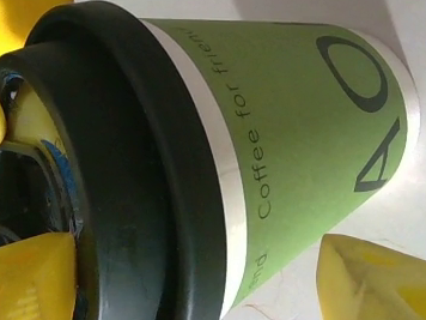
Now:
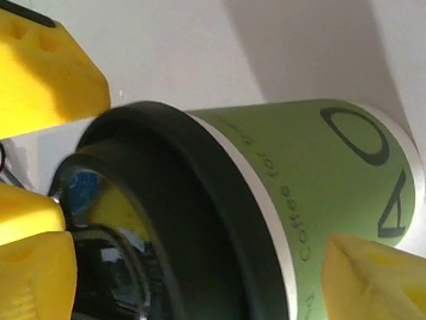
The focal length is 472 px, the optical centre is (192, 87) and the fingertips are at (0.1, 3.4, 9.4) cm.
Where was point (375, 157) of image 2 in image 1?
[370, 102]
